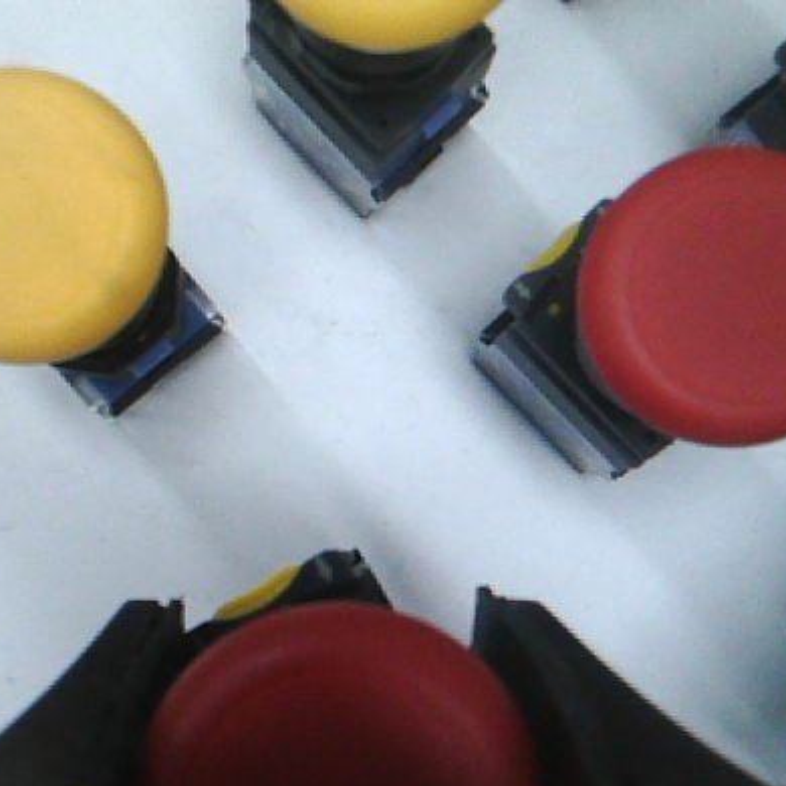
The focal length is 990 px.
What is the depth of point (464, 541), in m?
0.198
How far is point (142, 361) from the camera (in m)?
0.169
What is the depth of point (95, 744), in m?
0.087
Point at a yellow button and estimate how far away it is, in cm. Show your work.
Location: (21, 214)
Endpoints: (18, 69), (18, 363)
Apparent size = 363 - 69 = 294 px
Actual size ≈ 3.8 cm
Depth = focal length * actual size / apparent size = 990 * 3.8 / 294 = 12.8 cm
